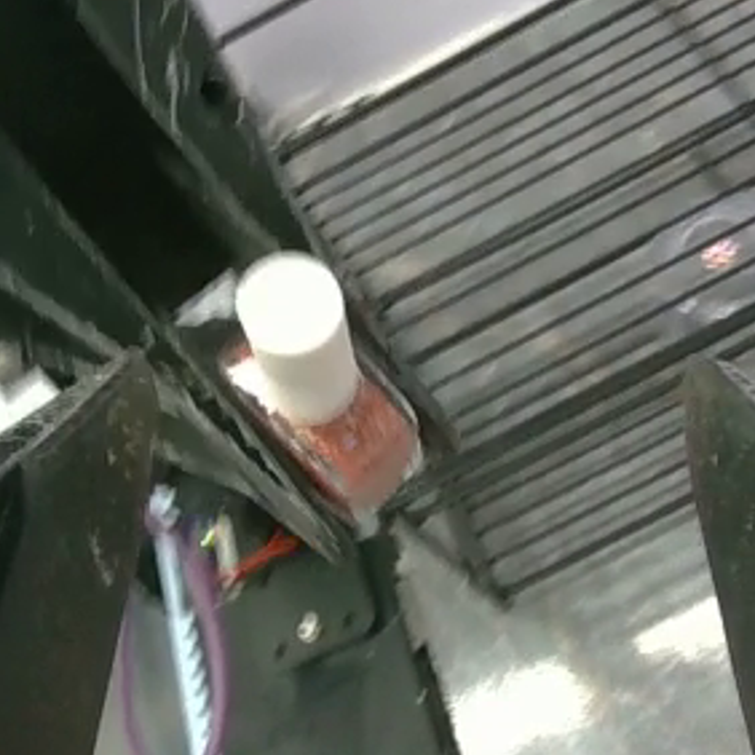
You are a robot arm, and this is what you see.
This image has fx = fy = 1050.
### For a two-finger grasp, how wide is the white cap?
1.4 cm

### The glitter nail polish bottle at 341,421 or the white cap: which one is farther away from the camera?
the glitter nail polish bottle

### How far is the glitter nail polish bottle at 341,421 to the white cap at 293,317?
3.3 cm

